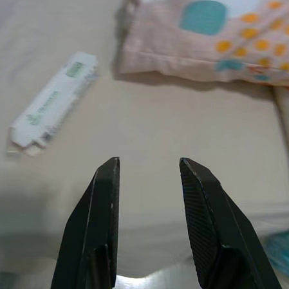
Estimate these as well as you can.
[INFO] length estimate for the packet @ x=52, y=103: 0.168 m
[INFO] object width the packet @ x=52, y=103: 0.046 m
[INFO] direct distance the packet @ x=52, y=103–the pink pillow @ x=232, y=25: 0.238 m
